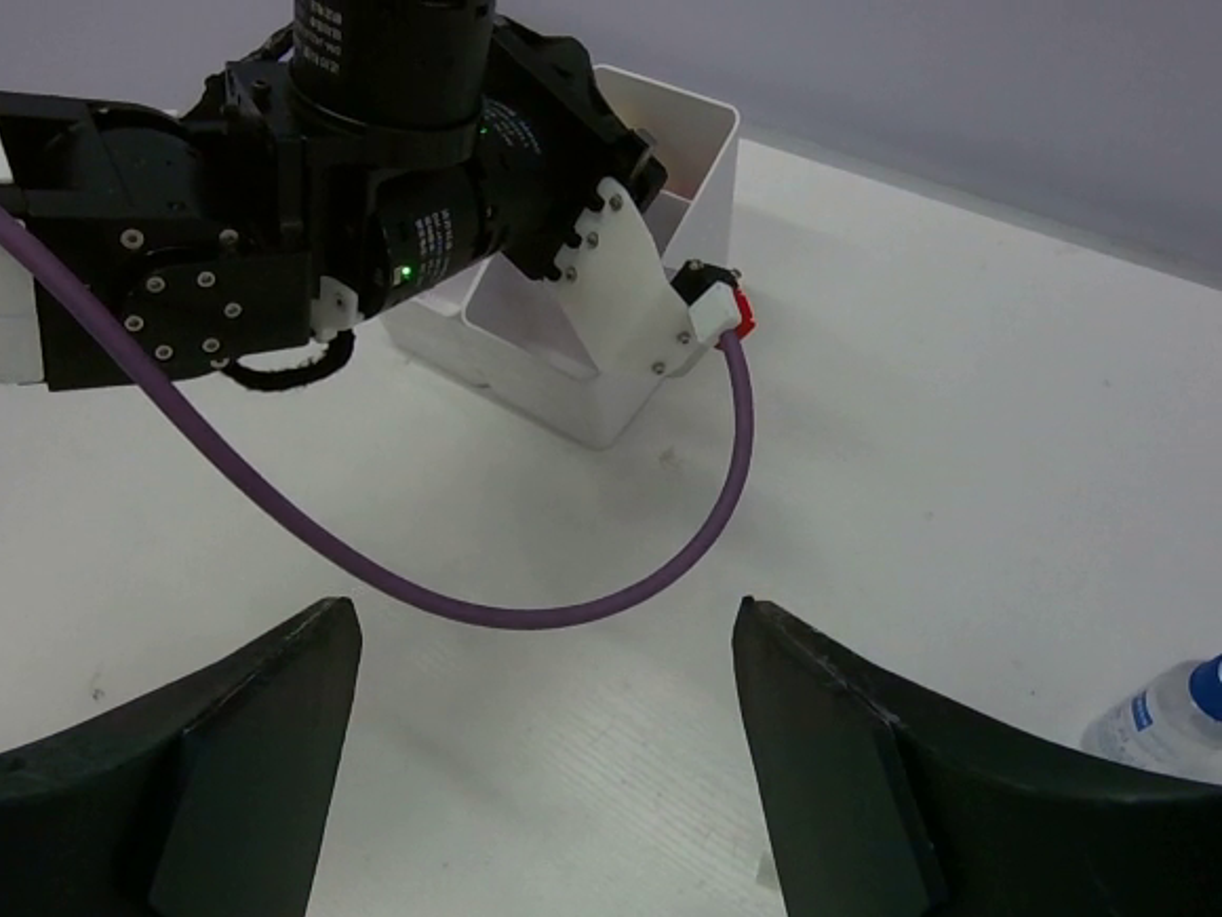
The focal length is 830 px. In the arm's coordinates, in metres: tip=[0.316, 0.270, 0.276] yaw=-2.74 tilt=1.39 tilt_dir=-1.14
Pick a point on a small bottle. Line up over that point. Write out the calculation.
Small bottle: at (1159, 717)
Where the gripper would land: (650, 847)
Offset right in the image ≈ 0.197 m
Offset up in the image ≈ 0.029 m
Image right, in the arm's axes = (cos(yaw), sin(yaw)) = (cos(-2.74), sin(-2.74)) = (-0.920, -0.391)
Image up, in the arm's axes = (-sin(yaw), cos(yaw)) = (0.391, -0.920)
Move = offset right · image right + offset up · image up = 0.197 · (-0.920, -0.391) + 0.029 · (0.391, -0.920) = (-0.170, -0.104) m
New position = tip + move = (0.316, 0.270) + (-0.170, -0.104) = (0.146, 0.166) m
Length of the move = √((-0.170)² + (-0.104)²) = 0.199 m
Already lined up (within 0.02 m)? 0.199 ≥ 0.02, so no
